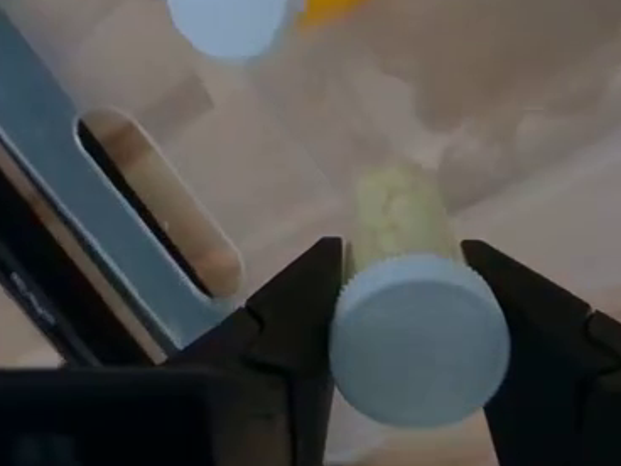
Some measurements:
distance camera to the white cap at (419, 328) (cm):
7
